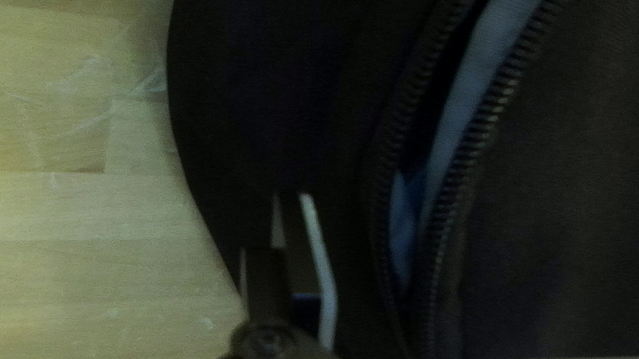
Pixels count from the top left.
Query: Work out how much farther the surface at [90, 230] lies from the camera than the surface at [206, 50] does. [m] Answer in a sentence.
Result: The surface at [90, 230] is farther by 0.042 metres.
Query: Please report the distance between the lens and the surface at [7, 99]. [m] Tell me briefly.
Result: Close to 0.211 metres.
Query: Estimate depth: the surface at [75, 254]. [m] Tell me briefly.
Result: 0.245 metres, roughly.
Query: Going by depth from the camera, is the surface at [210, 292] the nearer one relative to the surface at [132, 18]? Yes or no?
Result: no
